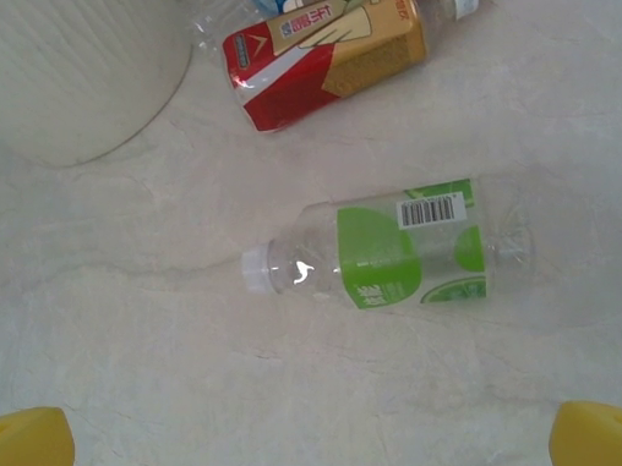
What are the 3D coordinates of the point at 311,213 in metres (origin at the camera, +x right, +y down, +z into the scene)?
(0.000, -0.011, 0.279)

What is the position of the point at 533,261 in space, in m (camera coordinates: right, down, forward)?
(0.128, 0.016, 0.278)

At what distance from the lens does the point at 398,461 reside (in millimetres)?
252

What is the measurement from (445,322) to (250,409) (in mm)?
128

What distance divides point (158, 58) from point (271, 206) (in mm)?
183

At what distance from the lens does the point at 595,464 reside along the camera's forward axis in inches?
3.15

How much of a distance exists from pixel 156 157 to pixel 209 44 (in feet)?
0.367

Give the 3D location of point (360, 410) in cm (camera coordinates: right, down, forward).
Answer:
(2.8, 10.1, 27.0)

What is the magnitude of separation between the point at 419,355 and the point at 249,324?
0.368 ft

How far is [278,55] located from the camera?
334 millimetres

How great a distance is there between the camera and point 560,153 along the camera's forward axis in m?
0.305

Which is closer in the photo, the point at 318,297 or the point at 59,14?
the point at 318,297

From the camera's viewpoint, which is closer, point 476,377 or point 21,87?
point 476,377

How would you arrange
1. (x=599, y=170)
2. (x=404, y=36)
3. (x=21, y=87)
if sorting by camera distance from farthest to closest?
(x=21, y=87) → (x=404, y=36) → (x=599, y=170)

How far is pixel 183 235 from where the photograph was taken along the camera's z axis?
1.218ft

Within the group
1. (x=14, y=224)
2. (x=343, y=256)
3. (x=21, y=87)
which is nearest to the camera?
(x=343, y=256)

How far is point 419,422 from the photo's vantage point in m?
0.258

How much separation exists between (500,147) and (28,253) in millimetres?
394

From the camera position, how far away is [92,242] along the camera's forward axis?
39.9cm

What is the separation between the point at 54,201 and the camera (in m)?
0.439

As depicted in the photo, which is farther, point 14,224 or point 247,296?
point 14,224

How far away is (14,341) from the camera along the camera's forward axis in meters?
0.377

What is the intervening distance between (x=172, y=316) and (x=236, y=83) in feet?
0.561
